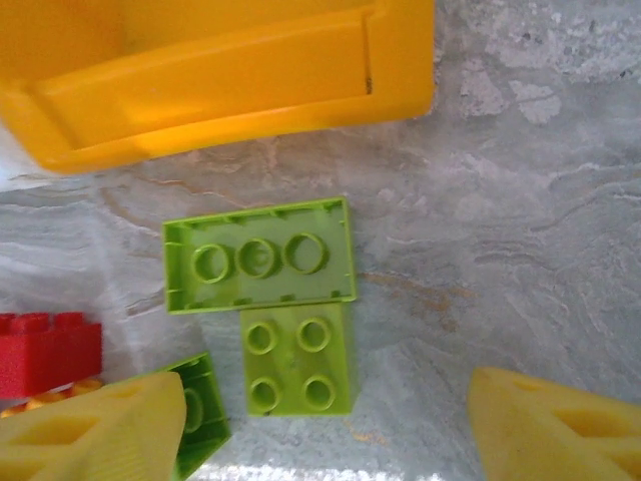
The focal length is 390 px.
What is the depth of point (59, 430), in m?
0.071
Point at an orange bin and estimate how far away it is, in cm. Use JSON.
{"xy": [112, 82], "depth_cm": 10.4}
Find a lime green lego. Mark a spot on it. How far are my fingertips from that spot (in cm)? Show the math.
Where the fingertips would meet: at (326, 389), depth ~ 9.3 cm
Lime green lego: at (205, 433), depth ~ 13.0 cm
Ahead = object depth - fingertip depth = 13.0 - 9.3 = 3.7 cm
Right of the fingertips ~ -4.0 cm
Down from the fingertips ~ 2.9 cm
Straight-line distance = sqrt(ahead**2 + right**2 + down**2) = sqrt(3.7**2 + (-4.0)**2 + 2.9**2) = 6.2 cm
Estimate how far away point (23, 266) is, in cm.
16.2
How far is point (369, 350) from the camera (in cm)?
12.8
